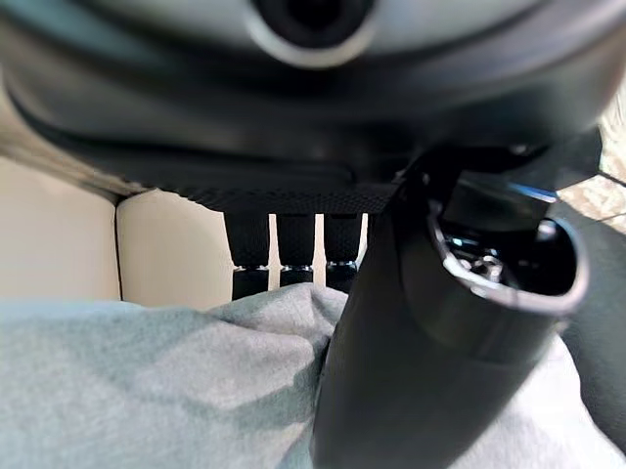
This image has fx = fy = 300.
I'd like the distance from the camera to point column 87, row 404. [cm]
9.4
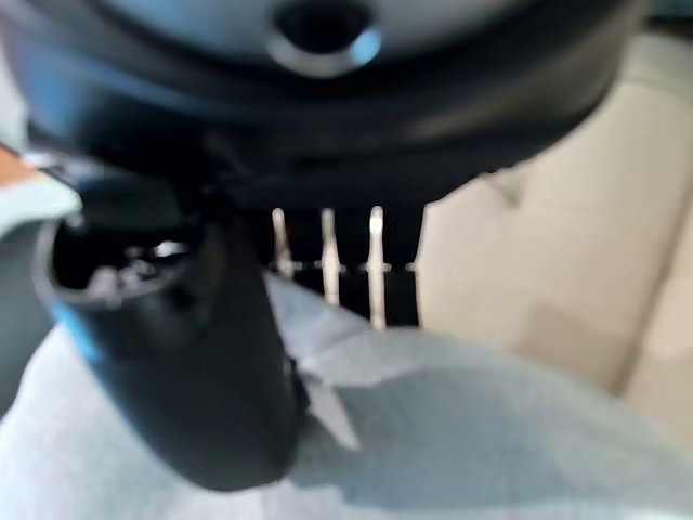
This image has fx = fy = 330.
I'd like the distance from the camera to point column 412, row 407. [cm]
9.4
